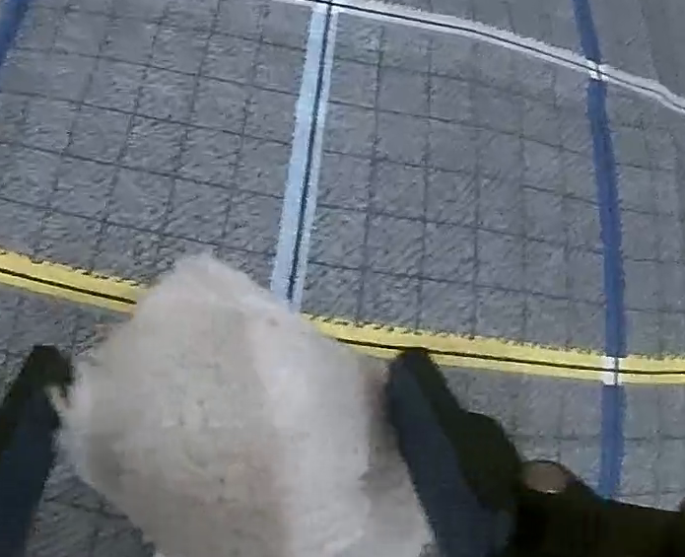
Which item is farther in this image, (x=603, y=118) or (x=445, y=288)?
(x=603, y=118)

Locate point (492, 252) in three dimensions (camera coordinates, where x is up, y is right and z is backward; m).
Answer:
(0.007, 0.044, -0.176)

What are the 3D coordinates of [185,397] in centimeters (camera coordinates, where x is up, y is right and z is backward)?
(-2.0, -2.5, -9.7)

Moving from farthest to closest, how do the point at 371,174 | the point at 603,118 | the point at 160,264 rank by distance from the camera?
1. the point at 603,118
2. the point at 371,174
3. the point at 160,264

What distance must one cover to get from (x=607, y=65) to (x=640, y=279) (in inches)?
3.31

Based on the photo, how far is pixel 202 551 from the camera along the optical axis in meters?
0.106

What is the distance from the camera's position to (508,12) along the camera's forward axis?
0.672 ft

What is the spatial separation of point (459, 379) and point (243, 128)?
9.4 cm

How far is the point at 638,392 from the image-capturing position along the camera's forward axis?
0.175 m

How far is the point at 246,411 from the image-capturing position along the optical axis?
0.326 ft

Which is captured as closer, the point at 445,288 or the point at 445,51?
the point at 445,288

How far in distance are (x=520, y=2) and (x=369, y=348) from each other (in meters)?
0.144

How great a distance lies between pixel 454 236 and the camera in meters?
0.175

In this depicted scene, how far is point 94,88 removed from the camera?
163mm

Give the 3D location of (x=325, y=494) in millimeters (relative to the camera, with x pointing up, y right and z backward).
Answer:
(-39, -2, -106)

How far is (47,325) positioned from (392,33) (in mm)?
141

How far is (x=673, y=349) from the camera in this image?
0.182m

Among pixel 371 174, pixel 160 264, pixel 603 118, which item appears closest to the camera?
pixel 160 264

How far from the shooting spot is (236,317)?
0.342ft

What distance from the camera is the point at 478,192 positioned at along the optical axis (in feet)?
0.593

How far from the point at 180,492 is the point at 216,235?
0.078m

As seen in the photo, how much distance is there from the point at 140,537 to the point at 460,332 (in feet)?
0.326

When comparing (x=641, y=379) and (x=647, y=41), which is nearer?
(x=641, y=379)
